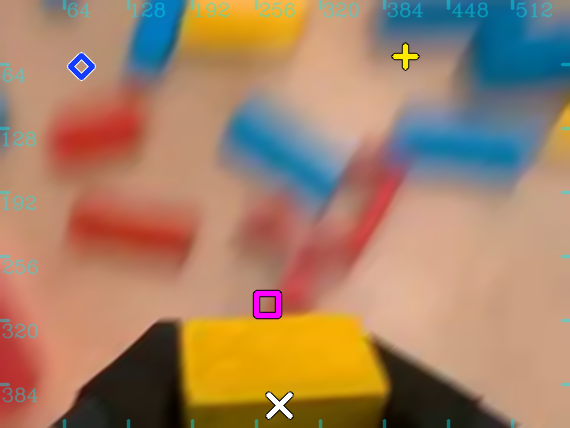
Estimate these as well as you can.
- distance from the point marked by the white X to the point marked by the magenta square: 11 inches
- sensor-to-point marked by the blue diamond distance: 16 inches
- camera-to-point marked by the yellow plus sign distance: 16 inches
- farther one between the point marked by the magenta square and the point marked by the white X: The point marked by the magenta square
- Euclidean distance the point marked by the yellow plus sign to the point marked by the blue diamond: 8 inches
